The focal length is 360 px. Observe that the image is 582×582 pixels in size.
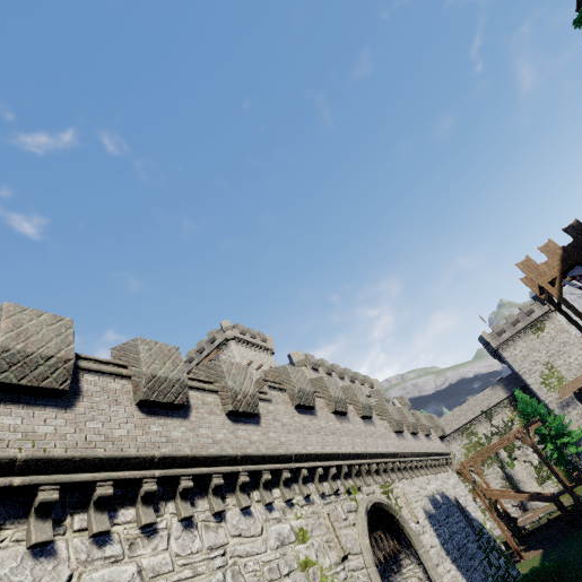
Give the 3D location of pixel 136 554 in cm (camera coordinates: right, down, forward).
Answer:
(-301, 517, 712)

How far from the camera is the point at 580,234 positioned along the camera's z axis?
25.3m

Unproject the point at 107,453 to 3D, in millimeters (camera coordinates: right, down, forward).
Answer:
(-3716, 3335, 7483)

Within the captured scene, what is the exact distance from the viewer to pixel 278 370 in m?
15.5

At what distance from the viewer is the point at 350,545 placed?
39.7 feet

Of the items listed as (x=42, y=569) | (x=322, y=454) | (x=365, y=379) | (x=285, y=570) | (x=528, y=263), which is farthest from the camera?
(x=365, y=379)

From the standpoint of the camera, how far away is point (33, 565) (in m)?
5.92

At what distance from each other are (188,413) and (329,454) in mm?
6650

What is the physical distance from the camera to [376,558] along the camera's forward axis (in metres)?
13.7

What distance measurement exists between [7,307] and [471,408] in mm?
63841

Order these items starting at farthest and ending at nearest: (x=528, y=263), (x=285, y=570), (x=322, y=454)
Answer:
(x=528, y=263) → (x=322, y=454) → (x=285, y=570)

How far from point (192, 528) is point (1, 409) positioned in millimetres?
4754

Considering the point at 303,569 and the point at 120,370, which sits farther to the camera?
the point at 303,569

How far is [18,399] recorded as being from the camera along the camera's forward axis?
276 inches

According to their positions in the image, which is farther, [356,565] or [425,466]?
[425,466]

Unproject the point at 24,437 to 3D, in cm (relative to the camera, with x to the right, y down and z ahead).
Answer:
(-475, 264, 662)

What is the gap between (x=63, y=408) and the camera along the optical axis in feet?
24.7

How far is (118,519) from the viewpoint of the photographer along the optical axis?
731 centimetres

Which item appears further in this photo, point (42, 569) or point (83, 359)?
point (83, 359)

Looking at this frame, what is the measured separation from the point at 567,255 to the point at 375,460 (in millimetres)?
20839

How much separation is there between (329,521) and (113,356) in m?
8.70

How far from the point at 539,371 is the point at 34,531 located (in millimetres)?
61723

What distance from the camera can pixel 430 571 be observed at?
14715 mm
